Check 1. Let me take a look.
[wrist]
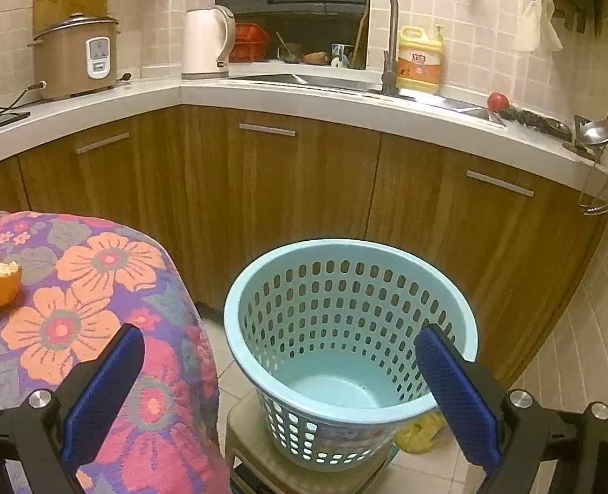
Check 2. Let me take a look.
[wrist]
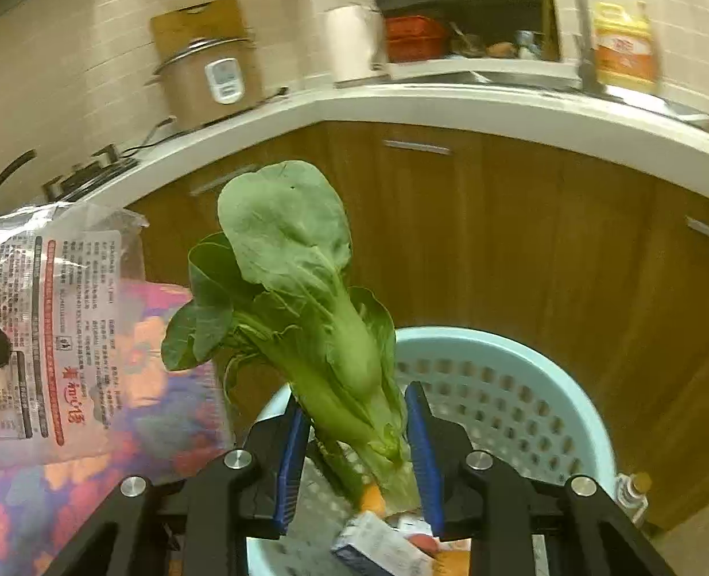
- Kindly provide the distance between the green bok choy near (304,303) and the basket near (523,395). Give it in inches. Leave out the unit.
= 10
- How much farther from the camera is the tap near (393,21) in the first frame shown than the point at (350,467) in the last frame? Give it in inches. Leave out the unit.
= 27
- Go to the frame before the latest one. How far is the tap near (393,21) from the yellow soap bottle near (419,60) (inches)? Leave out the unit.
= 6
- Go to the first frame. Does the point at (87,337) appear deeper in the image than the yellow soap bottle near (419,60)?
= no
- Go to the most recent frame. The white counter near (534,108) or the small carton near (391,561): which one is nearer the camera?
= small carton
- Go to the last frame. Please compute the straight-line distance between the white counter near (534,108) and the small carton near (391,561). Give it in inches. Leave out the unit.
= 21
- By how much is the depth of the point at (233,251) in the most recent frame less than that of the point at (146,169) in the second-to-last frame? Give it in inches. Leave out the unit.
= 25
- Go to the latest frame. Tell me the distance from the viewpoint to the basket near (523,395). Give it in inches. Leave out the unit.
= 11
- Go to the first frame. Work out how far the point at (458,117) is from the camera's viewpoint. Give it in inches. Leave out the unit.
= 22
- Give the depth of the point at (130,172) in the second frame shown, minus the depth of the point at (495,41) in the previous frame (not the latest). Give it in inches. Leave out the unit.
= -11
